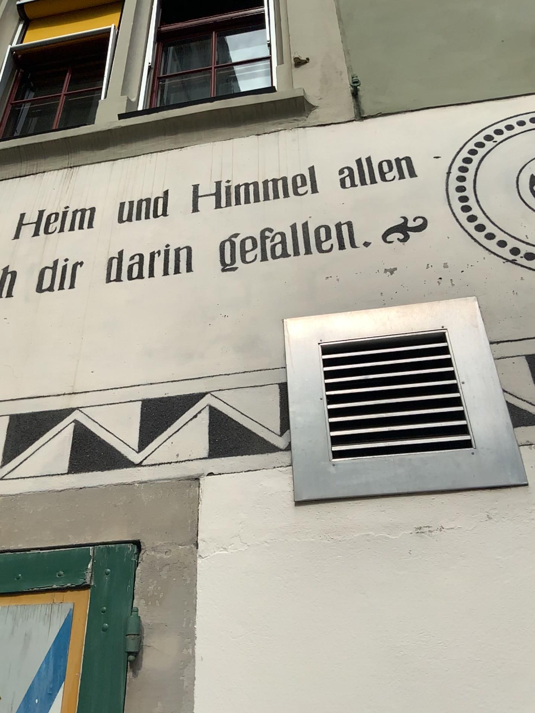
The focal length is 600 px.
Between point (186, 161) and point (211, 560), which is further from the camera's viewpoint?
point (186, 161)

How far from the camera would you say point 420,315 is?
1.71 m

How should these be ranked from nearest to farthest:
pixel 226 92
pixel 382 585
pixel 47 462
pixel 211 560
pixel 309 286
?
pixel 382 585 → pixel 211 560 → pixel 47 462 → pixel 309 286 → pixel 226 92

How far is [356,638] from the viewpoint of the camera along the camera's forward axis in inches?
51.9

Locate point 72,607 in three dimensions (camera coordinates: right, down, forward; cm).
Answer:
(-48, 64, 147)

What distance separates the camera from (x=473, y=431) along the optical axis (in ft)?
4.90

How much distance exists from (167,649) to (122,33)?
2.71 metres

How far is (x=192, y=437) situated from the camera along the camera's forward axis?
5.41ft

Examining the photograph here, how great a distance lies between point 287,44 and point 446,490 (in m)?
2.09

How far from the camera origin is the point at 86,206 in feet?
7.31

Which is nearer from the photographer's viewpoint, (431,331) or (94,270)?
(431,331)

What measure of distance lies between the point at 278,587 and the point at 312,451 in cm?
34

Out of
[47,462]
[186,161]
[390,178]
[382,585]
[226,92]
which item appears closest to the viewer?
[382,585]

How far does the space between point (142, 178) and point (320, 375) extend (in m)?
1.11

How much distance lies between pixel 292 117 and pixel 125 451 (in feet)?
4.65

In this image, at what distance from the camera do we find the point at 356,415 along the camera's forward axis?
5.31ft

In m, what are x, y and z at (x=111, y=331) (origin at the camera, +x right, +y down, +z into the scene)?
(-0.49, -0.06, 1.89)

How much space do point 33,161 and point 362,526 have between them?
1938mm

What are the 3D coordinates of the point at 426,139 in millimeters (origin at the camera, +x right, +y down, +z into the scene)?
(561, -737, 2088)

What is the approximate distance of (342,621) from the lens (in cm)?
134

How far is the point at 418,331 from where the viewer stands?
1.71 m

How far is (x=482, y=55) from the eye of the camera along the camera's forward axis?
7.41 ft
